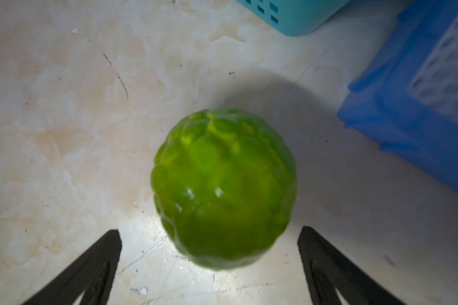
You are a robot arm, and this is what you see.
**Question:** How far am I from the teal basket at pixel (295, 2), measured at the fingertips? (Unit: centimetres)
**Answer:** Distance from the claw tips to the teal basket at pixel (295, 2) is estimated at 12.1 centimetres.

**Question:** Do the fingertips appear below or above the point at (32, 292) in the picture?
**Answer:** In the picture, the fingertips are above the point at (32, 292).

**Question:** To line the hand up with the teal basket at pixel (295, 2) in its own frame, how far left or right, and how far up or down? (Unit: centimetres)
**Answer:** The alignment correction needed for the teal basket at pixel (295, 2) in the tool frame is 4.3 centimetres to the right and 10.3 centimetres up.

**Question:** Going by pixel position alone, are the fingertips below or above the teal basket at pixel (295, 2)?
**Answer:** In the picture, the fingertips are below the teal basket at pixel (295, 2).

